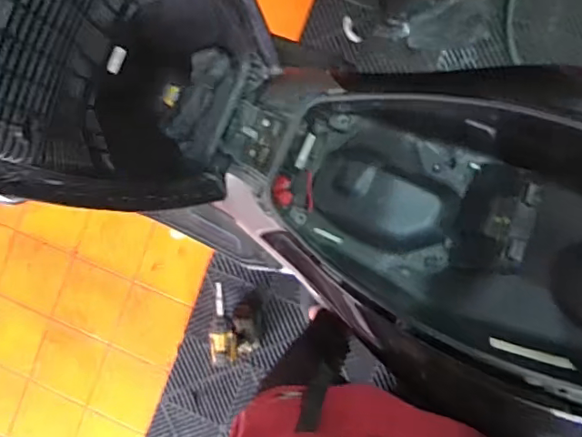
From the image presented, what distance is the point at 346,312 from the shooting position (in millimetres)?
781

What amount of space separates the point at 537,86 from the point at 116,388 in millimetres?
1382

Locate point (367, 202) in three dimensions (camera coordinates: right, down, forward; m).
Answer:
(0.131, -0.027, 0.899)

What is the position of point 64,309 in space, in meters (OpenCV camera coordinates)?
(-0.688, 0.274, 1.598)

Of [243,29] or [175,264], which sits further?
[175,264]

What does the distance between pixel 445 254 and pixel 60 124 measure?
616 millimetres

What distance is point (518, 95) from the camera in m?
1.010

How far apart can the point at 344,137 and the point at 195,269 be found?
28.82 inches

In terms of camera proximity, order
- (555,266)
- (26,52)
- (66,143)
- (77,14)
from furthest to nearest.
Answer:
1. (555,266)
2. (66,143)
3. (77,14)
4. (26,52)

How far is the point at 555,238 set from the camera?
2.613ft

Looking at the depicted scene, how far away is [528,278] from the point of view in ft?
2.554

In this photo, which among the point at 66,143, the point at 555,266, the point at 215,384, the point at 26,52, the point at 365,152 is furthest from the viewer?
the point at 215,384

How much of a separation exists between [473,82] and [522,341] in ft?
1.757

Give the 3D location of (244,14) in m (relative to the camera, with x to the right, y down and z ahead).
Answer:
(-0.059, -0.256, 0.661)

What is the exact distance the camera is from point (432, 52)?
140.2cm

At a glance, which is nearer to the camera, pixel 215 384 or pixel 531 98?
pixel 531 98

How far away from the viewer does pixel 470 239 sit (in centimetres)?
83.5

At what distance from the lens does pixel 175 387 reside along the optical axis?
1.545m

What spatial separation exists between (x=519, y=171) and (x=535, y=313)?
0.210m

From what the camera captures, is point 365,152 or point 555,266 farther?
point 365,152

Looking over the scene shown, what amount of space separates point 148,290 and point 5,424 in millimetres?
587

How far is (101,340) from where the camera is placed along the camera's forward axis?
1.600m

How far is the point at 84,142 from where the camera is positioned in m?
0.568
